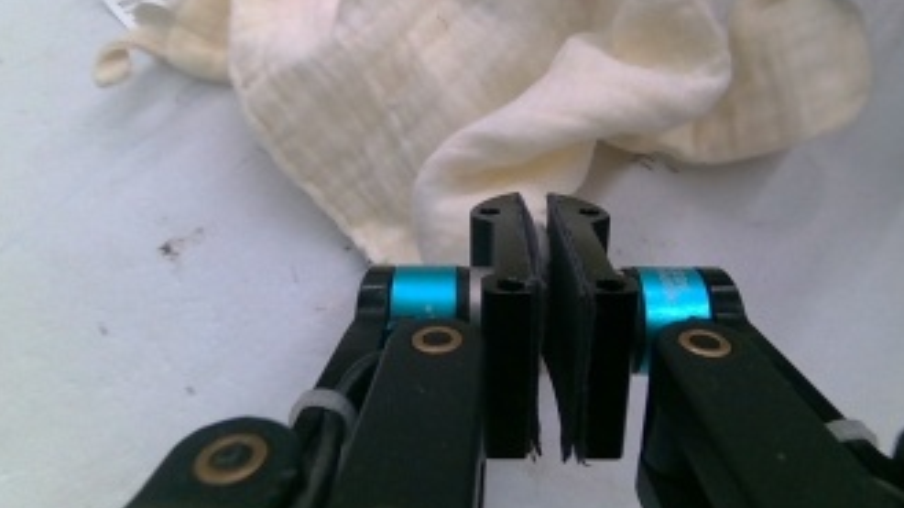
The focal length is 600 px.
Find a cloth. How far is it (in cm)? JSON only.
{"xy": [545, 20], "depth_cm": 15.1}
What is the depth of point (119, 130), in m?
0.197
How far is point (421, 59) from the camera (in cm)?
16.2
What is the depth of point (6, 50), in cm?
21.6
